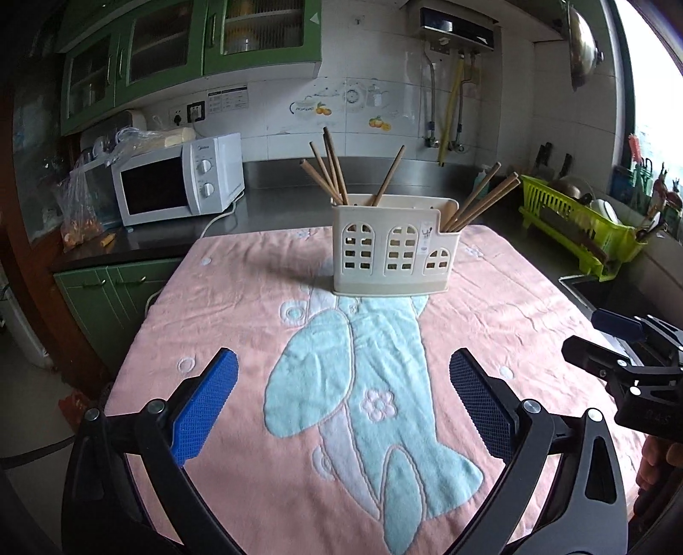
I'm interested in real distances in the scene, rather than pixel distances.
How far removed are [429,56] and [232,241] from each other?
3.686ft

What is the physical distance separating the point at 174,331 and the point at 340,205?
0.298 metres

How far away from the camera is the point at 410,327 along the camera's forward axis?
1.150 ft

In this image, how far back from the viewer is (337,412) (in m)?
0.246

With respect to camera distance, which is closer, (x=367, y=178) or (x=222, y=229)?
(x=222, y=229)

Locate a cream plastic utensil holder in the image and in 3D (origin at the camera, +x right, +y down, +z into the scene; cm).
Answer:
[395, 249], at (7.3, -3.7, 36.7)

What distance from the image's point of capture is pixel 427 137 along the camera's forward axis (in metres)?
1.036

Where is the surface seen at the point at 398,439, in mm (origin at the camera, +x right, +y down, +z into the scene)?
(53, 160, 218)

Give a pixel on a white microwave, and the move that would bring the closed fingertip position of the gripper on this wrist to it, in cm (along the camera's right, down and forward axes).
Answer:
[179,179], offset (-51.2, -33.4, 53.4)

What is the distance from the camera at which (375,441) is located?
0.217 metres

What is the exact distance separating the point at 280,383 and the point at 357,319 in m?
0.141

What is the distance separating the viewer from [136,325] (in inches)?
28.16

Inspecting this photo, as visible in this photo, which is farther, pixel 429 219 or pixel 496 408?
pixel 429 219

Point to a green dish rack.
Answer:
(575, 221)

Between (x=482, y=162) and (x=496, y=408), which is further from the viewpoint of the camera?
(x=482, y=162)

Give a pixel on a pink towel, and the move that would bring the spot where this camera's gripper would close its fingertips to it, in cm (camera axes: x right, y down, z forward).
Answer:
(238, 307), offset (-16.0, 1.2, 24.5)

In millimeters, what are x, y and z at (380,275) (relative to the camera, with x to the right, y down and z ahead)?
(53, -1, 390)

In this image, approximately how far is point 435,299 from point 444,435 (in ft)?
0.750

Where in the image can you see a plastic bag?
(82, 205)

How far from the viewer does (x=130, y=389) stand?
0.227 meters

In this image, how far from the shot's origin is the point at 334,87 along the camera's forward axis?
881 mm

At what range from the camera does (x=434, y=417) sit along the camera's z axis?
9.30 inches
